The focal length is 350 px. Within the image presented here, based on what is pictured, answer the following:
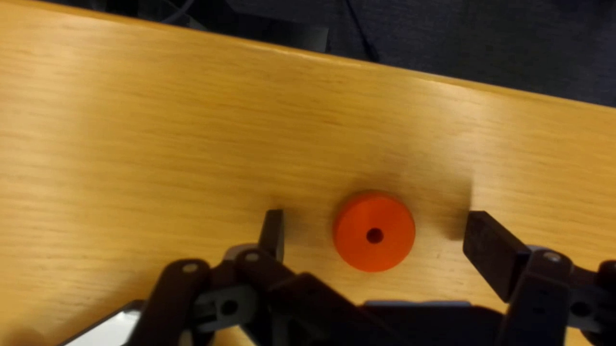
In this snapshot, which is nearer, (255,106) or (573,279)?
(573,279)

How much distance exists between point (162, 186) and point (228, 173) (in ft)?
0.100

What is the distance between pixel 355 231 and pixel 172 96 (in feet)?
0.324

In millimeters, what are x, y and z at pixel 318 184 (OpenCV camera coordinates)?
(4, 4, 162)

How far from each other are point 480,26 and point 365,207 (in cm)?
120.5

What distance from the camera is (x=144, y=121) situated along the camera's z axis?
0.501 ft

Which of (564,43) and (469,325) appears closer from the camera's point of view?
(469,325)

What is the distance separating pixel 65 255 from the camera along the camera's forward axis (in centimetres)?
16.6

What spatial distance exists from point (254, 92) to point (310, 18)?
108.6 cm

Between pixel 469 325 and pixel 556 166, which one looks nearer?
pixel 469 325

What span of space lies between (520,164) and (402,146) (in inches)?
2.23

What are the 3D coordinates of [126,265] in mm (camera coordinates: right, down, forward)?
(-87, 43, 169)

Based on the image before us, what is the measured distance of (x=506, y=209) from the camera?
6.61 inches

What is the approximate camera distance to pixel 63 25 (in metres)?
0.143

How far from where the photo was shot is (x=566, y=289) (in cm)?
9.4

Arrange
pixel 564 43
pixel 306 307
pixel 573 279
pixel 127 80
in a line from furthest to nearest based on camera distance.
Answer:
pixel 564 43 → pixel 127 80 → pixel 573 279 → pixel 306 307

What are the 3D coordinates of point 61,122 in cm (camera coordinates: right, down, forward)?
(-10.6, -2.3, 15.2)

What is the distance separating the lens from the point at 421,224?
168 millimetres

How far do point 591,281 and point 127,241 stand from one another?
0.183 meters

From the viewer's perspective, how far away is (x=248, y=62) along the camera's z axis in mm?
148

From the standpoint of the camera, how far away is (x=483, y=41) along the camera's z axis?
113.7cm

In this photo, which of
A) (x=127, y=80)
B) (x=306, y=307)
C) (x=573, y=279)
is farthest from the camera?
(x=127, y=80)

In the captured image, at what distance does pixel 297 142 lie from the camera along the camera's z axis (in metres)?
0.157
